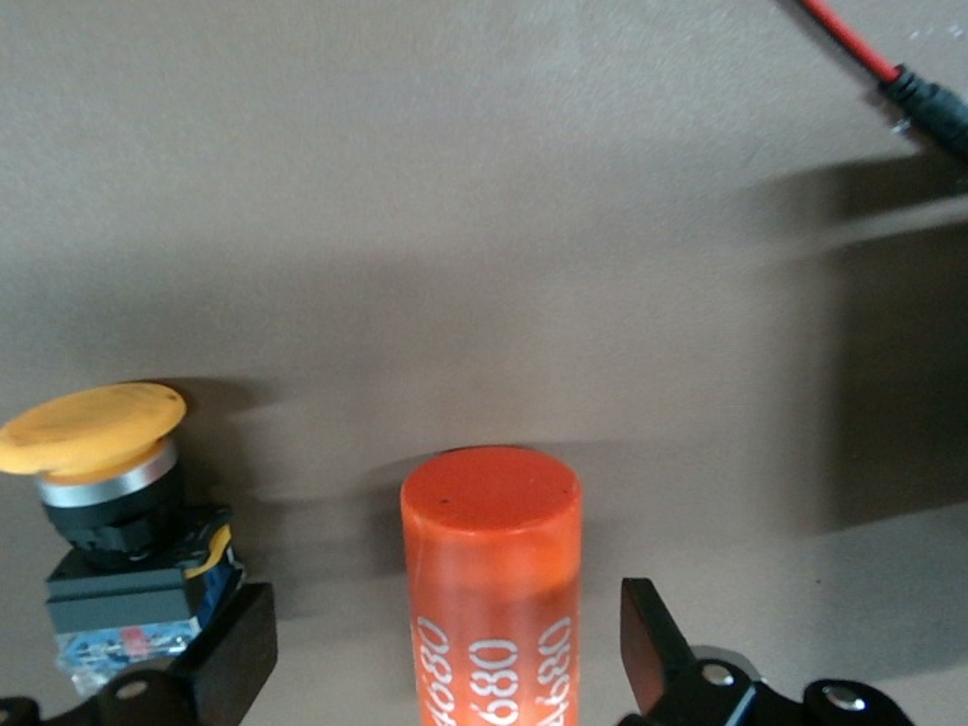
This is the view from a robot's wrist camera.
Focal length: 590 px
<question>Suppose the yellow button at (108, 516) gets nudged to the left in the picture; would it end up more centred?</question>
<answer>no</answer>
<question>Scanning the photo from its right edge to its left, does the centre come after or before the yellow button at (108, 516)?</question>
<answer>before</answer>
